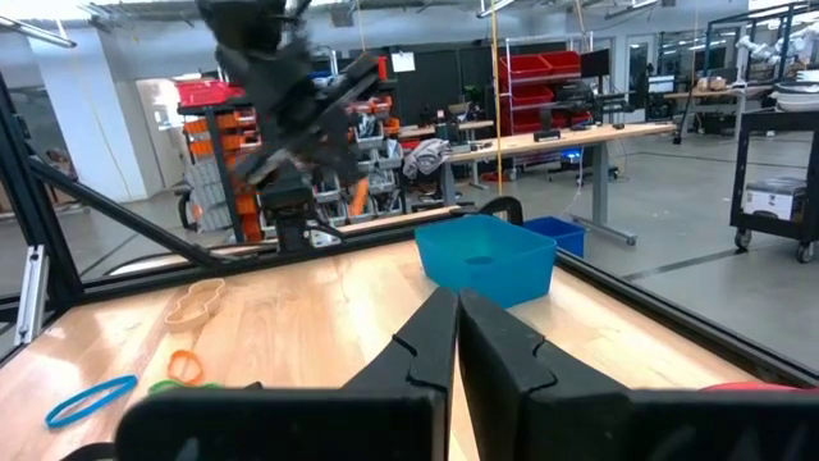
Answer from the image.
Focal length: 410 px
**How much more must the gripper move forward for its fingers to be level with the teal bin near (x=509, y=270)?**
It's 0.340 m.

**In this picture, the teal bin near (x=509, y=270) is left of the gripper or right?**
Right, that's it.

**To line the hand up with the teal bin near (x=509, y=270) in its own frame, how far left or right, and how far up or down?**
Move 0.103 m right and 0.155 m down.

